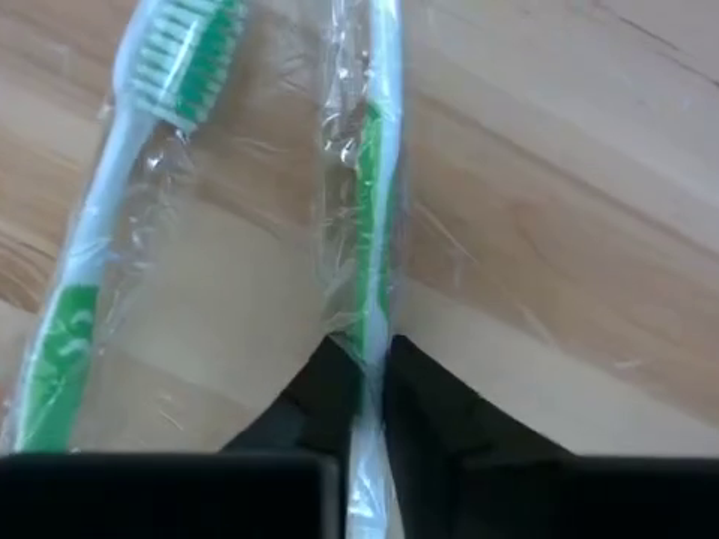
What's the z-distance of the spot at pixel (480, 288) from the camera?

10.2 cm

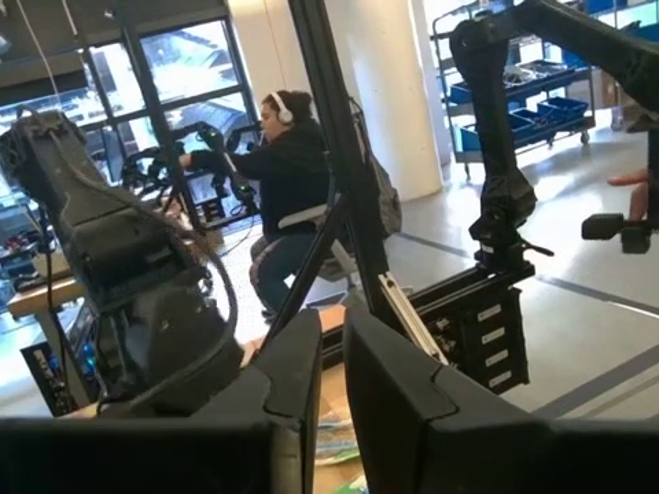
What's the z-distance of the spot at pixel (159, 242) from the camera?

33.3 cm

